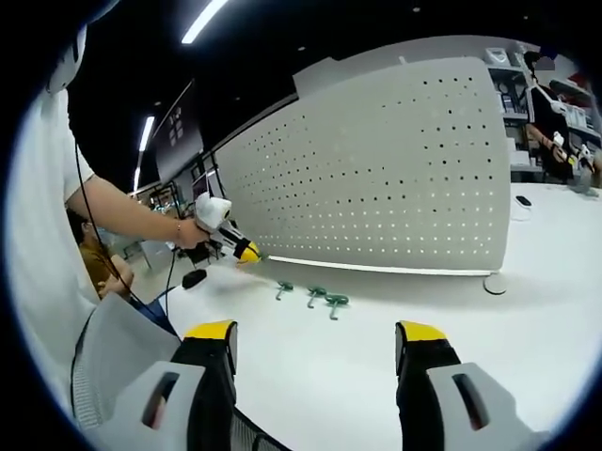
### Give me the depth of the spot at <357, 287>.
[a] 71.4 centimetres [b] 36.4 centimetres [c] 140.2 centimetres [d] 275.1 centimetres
[b] 36.4 centimetres

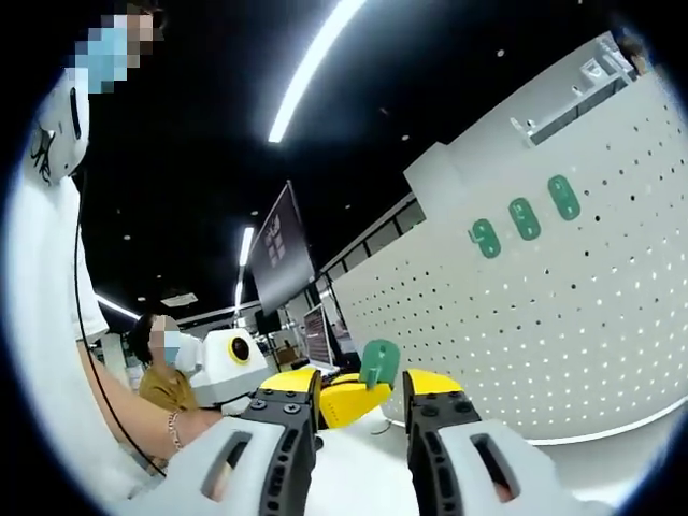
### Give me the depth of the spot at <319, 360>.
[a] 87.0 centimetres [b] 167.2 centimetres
[a] 87.0 centimetres

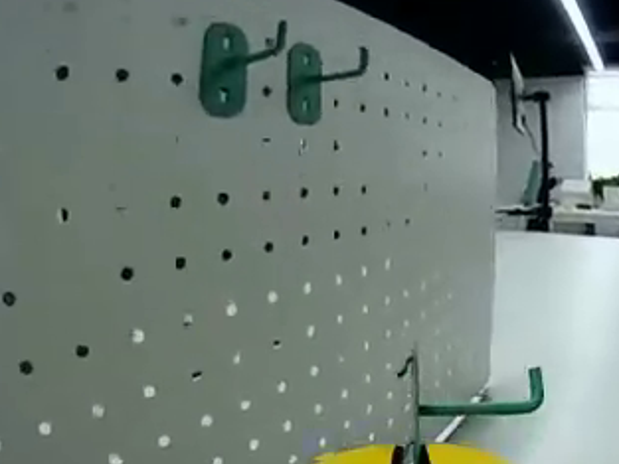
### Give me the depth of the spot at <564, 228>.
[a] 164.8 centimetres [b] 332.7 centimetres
[b] 332.7 centimetres

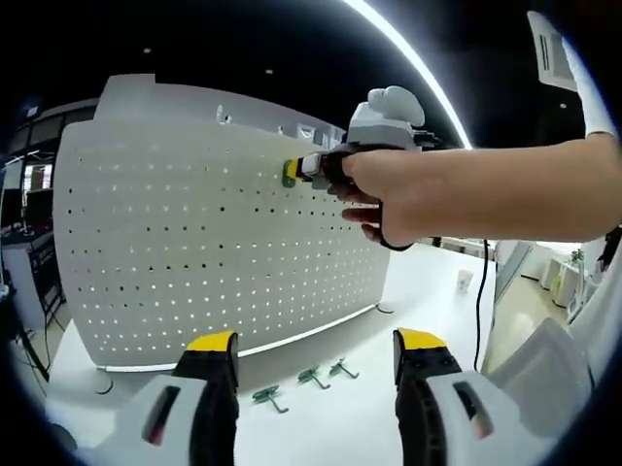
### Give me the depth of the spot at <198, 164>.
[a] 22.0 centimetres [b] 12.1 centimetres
[a] 22.0 centimetres

